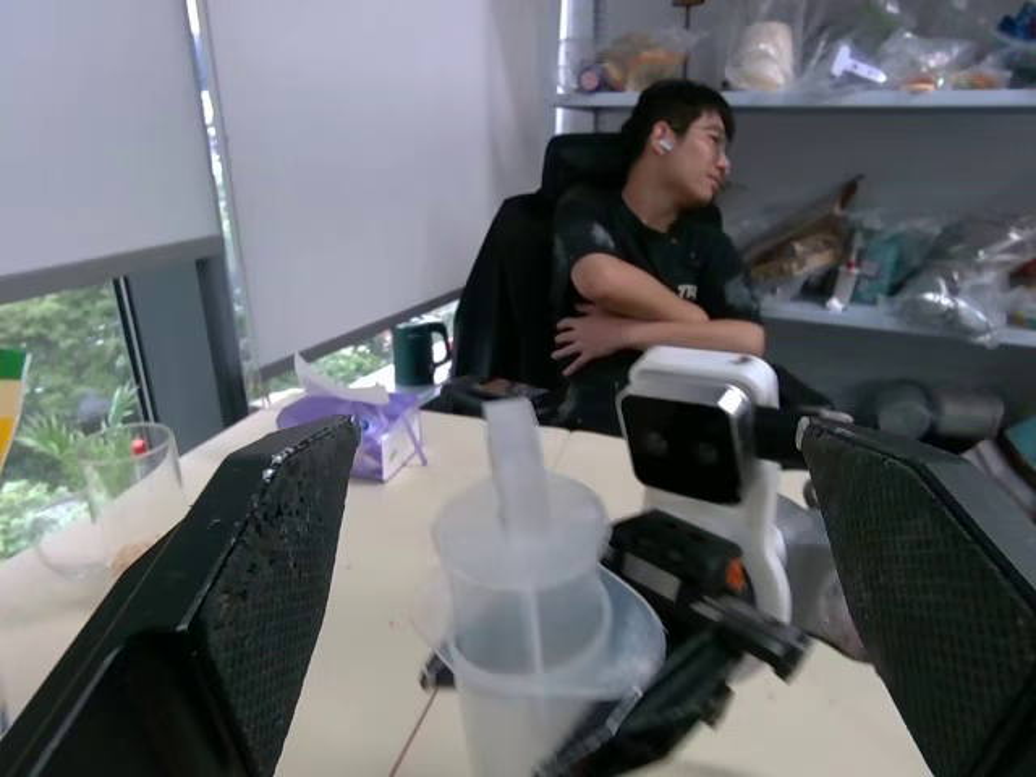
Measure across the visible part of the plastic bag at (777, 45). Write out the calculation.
True size ≈ 12.2 cm
Opposite edges: (738, 41), (800, 48)
Size in pixels = √((800 − 738)² + (48 − 41)²) = 62 px
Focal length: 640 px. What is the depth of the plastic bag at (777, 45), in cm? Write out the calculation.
Distance from the camera = focal length × true size / size in pixels = 640 × 12.2 / 62 = 125.9 cm
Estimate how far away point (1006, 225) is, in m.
1.331
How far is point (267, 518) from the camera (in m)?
0.070
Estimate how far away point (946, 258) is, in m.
1.364
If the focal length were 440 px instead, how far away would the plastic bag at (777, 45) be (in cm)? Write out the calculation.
Distance from the camera = focal length × true size / size in pixels = 440 × 12.2 / 62 = 86.6 cm
